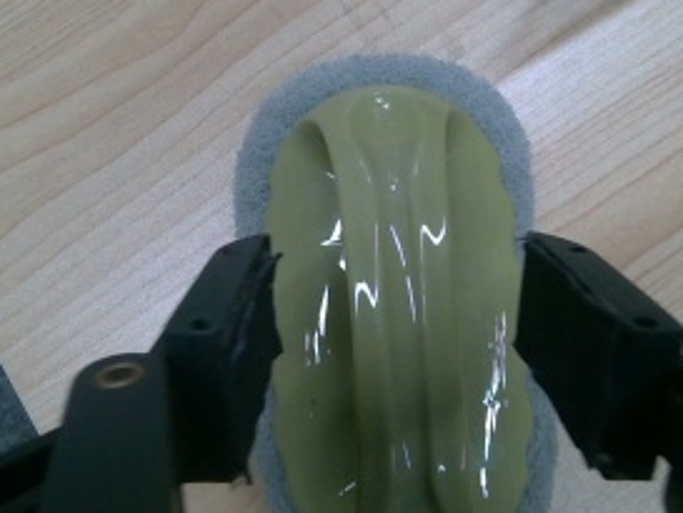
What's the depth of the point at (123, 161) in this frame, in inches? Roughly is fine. Around 7 in.
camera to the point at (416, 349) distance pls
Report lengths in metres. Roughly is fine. Around 0.10 m.
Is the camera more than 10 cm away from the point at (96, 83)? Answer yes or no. Yes.
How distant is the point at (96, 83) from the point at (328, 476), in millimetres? Around 138 mm.
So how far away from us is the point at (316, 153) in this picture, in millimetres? Around 127 mm.
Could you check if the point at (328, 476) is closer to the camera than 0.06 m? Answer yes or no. No.
